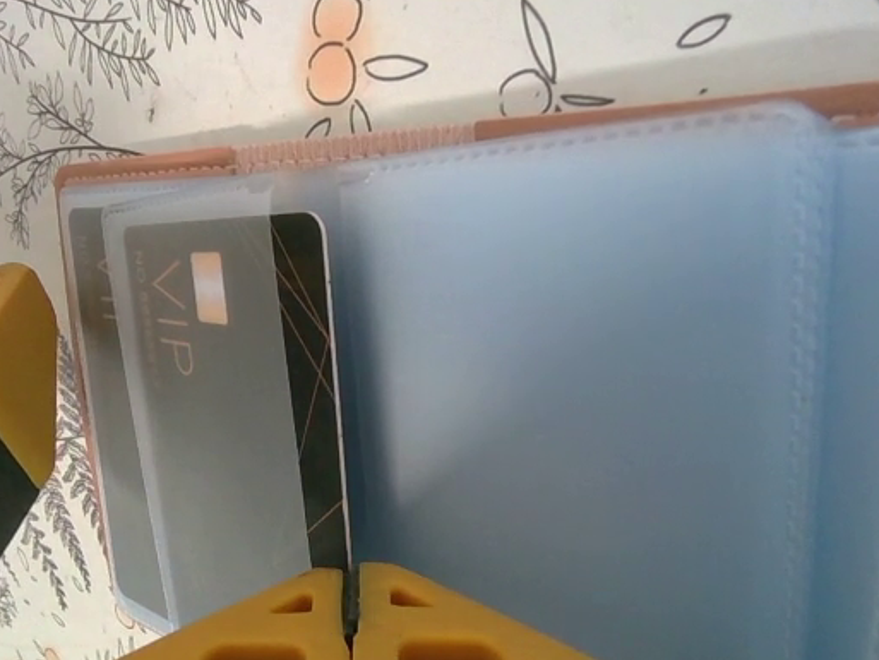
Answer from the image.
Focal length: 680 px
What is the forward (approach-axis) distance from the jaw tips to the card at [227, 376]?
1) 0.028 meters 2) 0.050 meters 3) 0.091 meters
1)

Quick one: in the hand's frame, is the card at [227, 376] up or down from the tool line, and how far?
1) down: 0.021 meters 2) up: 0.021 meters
2)

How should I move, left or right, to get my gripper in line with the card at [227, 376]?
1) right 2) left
2)

